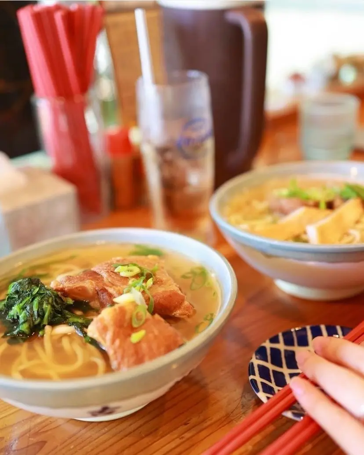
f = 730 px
What depth does the camera see the white drinking straw at (150,99) at?

24.9 inches

What depth does the camera see point (65,63) at?

24.4 inches

What depth does the camera see the condiment container at (122,168) at?

27.5 inches

